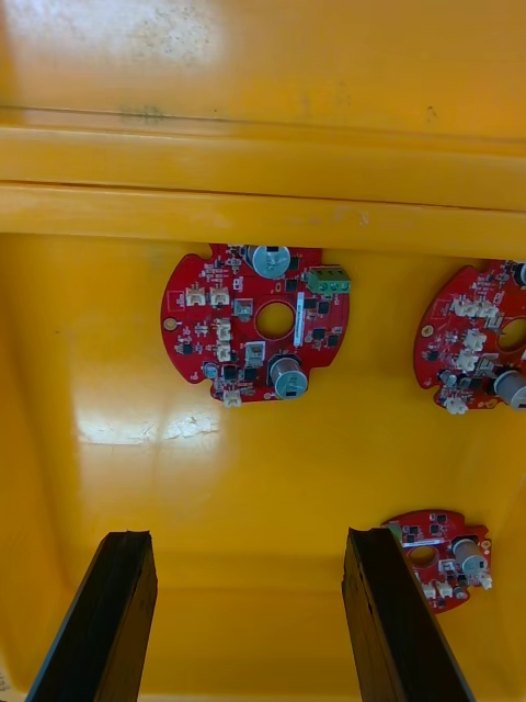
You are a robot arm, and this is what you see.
Q1. Judging by depth only, is point (x=402, y=271) nearer to the viewer than point (x=65, y=460)? (yes/no)
A1. yes

Q2. Judging by depth only, is point (x=162, y=634) nearer to the viewer than point (x=359, y=306)? (yes/no)
A2. no

Q3. Judging by depth only, is point (x=376, y=235) nearer to the viewer than point (x=152, y=498)? (yes/no)
A3. yes

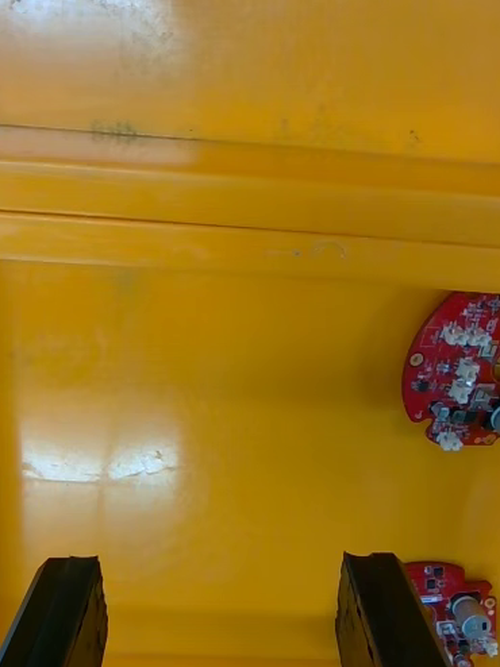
Q4. Judging by depth only, is point (x=493, y=367) nearer to the viewer than point (x=361, y=143)? (yes/no)
A4. no

Q5. Judging by depth only, is point (x=285, y=226) nearer to the viewer than point (x=331, y=138)? (yes/no)
A5. yes

Q6. Judging by depth only, is point (x=147, y=610) nearer to the viewer than point (x=10, y=286)? (yes/no)
A6. no

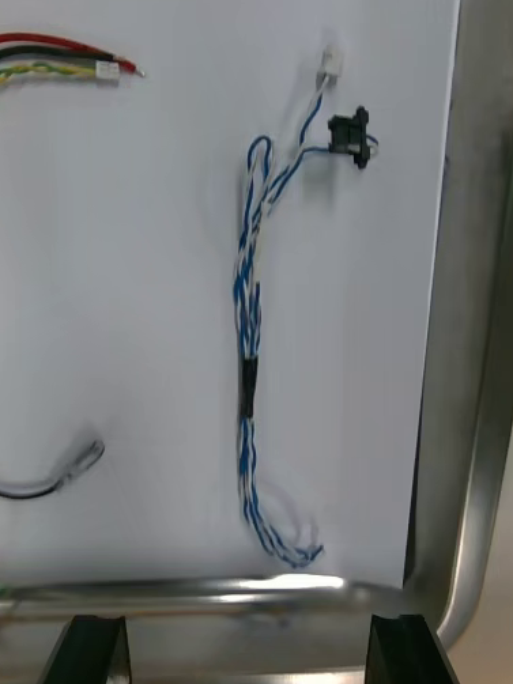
Q7. Judging by depth only, is point (x=500, y=197) nearer to the viewer than point (x=184, y=293)? (yes/no)
A7. yes

